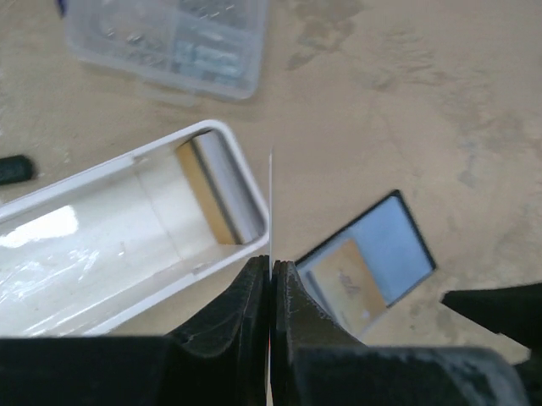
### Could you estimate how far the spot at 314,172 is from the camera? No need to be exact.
~35 cm

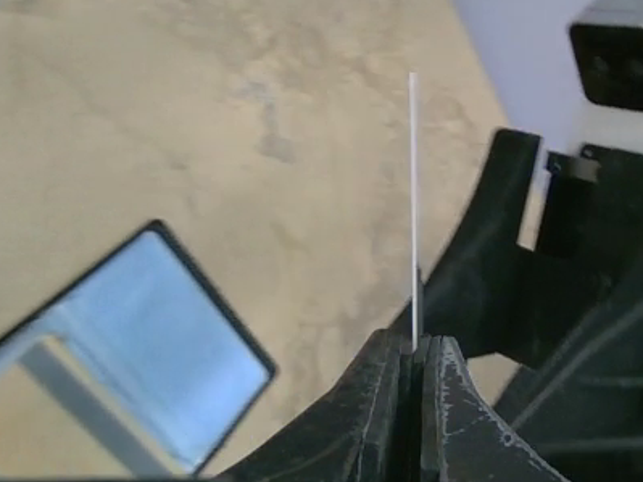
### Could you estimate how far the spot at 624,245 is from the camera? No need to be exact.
~26 cm

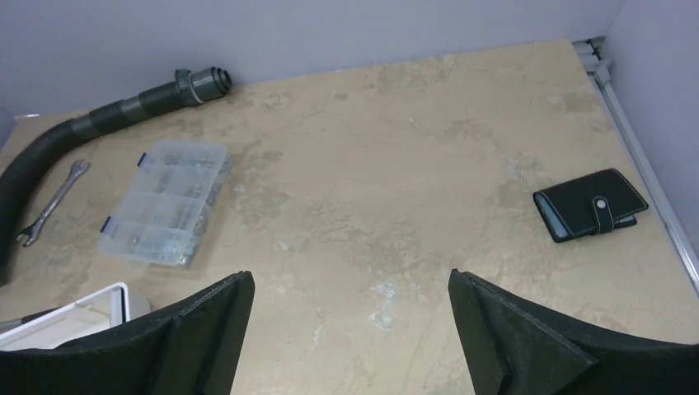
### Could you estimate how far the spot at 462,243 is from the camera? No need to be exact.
~47 cm

